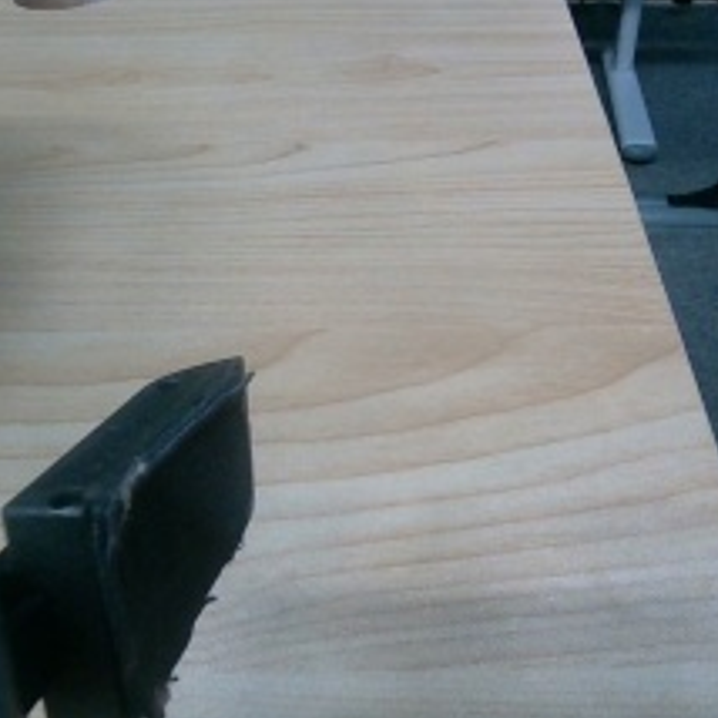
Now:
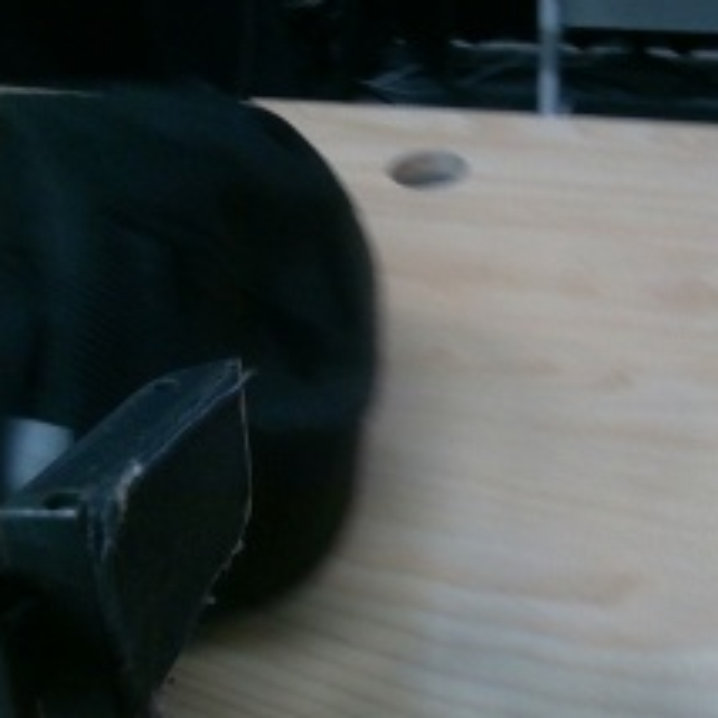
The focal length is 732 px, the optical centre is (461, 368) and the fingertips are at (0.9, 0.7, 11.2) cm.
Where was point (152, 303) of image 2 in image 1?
out of view
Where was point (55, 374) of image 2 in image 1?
out of view
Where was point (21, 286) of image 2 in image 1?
out of view
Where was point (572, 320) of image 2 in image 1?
[237, 103]
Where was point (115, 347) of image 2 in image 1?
out of view
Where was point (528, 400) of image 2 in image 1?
[172, 181]
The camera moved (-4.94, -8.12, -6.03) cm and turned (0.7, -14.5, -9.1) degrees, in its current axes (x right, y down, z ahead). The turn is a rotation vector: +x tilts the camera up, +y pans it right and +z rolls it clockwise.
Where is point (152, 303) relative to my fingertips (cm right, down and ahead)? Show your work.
Match in image 1: out of view, so can't triangulate
Depth ≈ 18.2 cm
Right of the camera = (x - centre x) * depth / focal length = (152 - 461) * 18.2 / 732 = -7.7 cm
Down from the camera = (y - centre y) * depth / focal length = (303 - 368) * 18.2 / 732 = -1.6 cm
From the fingertips = (right, down, depth) - fingertips = (-7.7, -1.6, 18.2) - (0.9, 0.7, 11.2) = (-8.6, -2.3, 7.0) cm
If I closed now, would that point be between the fingertips? no
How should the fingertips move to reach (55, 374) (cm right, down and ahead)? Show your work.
Match in image 1: out of view, so can't triangulate
Depth ≈ 17.1 cm
Right of the camera = (x - centre x) * depth / focal length = (55 - 461) * 17.1 / 732 = -9.5 cm
Down from the camera = (y - centre y) * depth / focal length = (374 - 368) * 17.1 / 732 = 0.1 cm
From the fingertips = (right, down, depth) - fingertips = (-9.5, 0.1, 17.1) - (0.9, 0.7, 11.2) = (-10.4, -0.6, 5.9) cm
If I closed now, would that point be between the fingertips? no
